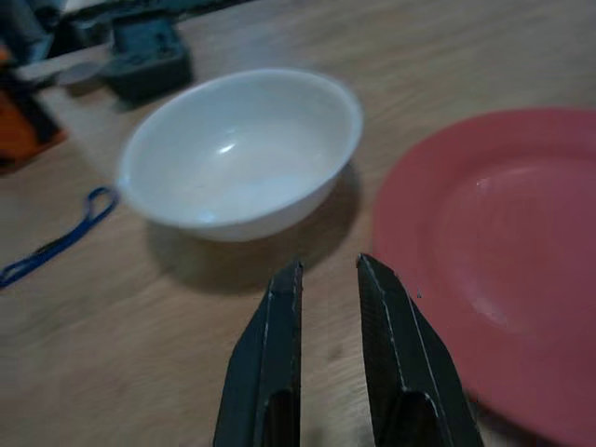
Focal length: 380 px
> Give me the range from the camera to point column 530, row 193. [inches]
9.1in
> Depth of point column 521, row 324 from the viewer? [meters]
0.185m
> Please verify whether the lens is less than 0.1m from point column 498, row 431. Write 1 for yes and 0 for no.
0
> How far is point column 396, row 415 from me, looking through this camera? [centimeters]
6.8cm
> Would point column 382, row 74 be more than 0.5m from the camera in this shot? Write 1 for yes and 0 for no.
0
